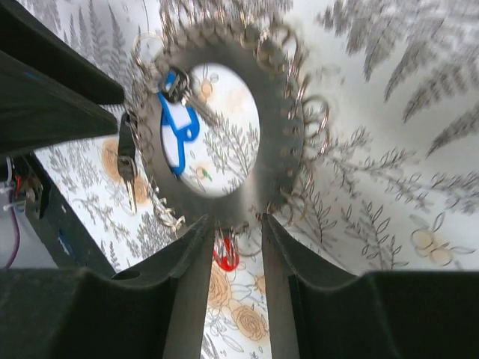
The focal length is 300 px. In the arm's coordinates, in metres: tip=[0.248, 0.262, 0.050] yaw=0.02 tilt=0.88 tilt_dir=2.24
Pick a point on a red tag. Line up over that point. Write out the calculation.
Red tag: at (225, 265)
Going straight down, the gripper lands at: (271, 205)
Error right in the picture ≈ -0.040 m
Error up in the picture ≈ -0.055 m
Picture right, in the arm's axes = (cos(yaw), sin(yaw)) = (cos(0.02), sin(0.02)) = (1.000, 0.020)
Picture up, in the arm's axes = (-sin(yaw), cos(yaw)) = (-0.020, 1.000)
Move = error right * picture right + error up * picture up = -0.040 * (1.000, 0.020) + (-0.055) * (-0.020, 1.000) = (-0.039, -0.056) m
Target = tip + move = (0.248, 0.262) + (-0.039, -0.056) = (0.209, 0.206) m
Length of the move = sqrt((-0.039)^2 + (-0.056)^2) = 0.068 m
Lined up to begin with (within 0.02 m)? 0.068 >= 0.02, so no
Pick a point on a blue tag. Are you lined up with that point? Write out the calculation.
Blue tag: at (180, 117)
Going straight down, the gripper lands at: (271, 205)
Error right in the picture ≈ -0.076 m
Error up in the picture ≈ 0.051 m
Picture right, in the arm's axes = (cos(yaw), sin(yaw)) = (cos(0.02), sin(0.02)) = (1.000, 0.020)
Picture up, in the arm's axes = (-sin(yaw), cos(yaw)) = (-0.020, 1.000)
Move = error right * picture right + error up * picture up = -0.076 * (1.000, 0.020) + 0.051 * (-0.020, 1.000) = (-0.077, 0.049) m
Target = tip + move = (0.248, 0.262) + (-0.077, 0.049) = (0.171, 0.311) m
Length of the move = sqrt((-0.077)^2 + 0.049^2) = 0.091 m
Lined up (within 0.02 m)? 0.091 >= 0.02, so no
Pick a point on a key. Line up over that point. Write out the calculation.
Key: at (177, 93)
Going straight down, the gripper lands at: (271, 205)
Error right in the picture ≈ -0.075 m
Error up in the picture ≈ 0.068 m
Picture right, in the arm's axes = (cos(yaw), sin(yaw)) = (cos(0.02), sin(0.02)) = (1.000, 0.020)
Picture up, in the arm's axes = (-sin(yaw), cos(yaw)) = (-0.020, 1.000)
Move = error right * picture right + error up * picture up = -0.075 * (1.000, 0.020) + 0.068 * (-0.020, 1.000) = (-0.076, 0.067) m
Target = tip + move = (0.248, 0.262) + (-0.076, 0.067) = (0.172, 0.329) m
Length of the move = sqrt((-0.076)^2 + 0.067^2) = 0.101 m
Lined up to begin with (within 0.02 m)? 0.101 >= 0.02, so no
